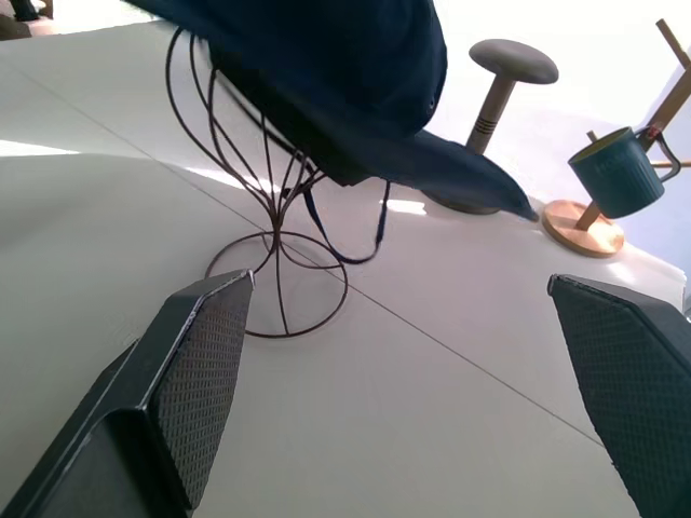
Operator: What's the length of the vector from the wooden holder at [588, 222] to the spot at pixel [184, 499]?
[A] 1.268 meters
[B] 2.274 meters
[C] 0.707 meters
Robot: C
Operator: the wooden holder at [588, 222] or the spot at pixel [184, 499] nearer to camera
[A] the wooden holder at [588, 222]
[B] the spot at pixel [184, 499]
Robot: B
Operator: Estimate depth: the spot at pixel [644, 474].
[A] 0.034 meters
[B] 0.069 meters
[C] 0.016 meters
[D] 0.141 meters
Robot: B
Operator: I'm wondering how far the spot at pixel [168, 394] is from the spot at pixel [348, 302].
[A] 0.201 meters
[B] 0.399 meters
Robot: B
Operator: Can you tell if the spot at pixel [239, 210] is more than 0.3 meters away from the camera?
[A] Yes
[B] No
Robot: A
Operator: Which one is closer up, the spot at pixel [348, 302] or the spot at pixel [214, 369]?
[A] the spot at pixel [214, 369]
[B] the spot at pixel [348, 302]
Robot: A
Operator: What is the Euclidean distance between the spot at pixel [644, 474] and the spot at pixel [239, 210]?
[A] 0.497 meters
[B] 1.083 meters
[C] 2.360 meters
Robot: A
